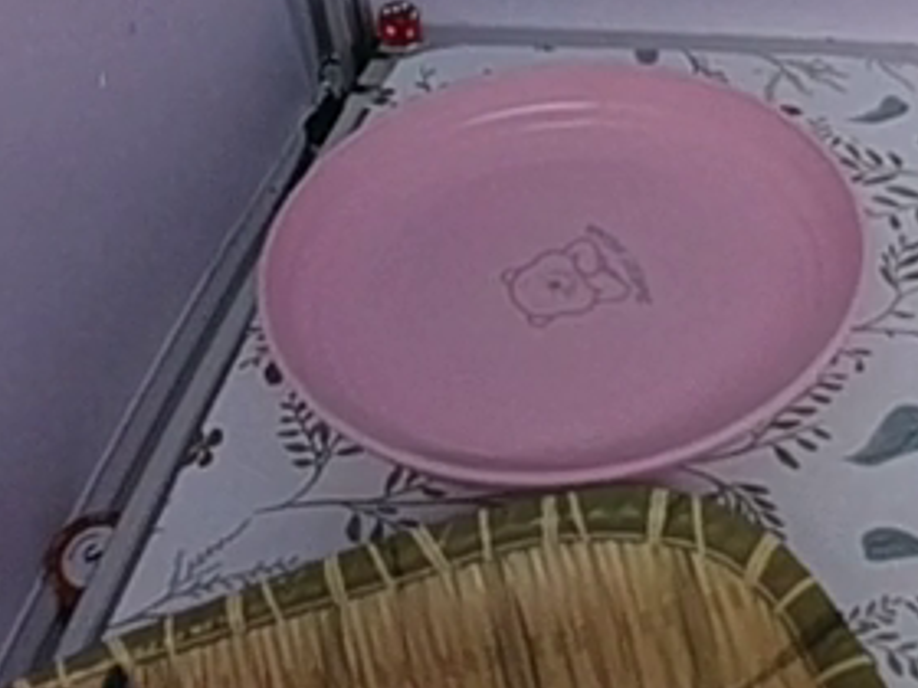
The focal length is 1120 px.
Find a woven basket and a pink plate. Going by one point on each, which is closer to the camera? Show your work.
Woven basket: pixel (562, 535), depth ≈ 26.7 cm
Pink plate: pixel (562, 273), depth ≈ 37.8 cm
Depths: 26.7 < 37.8
Closer to the camera: woven basket
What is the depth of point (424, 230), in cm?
39.4
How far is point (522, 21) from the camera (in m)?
0.542
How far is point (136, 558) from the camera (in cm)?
30.7
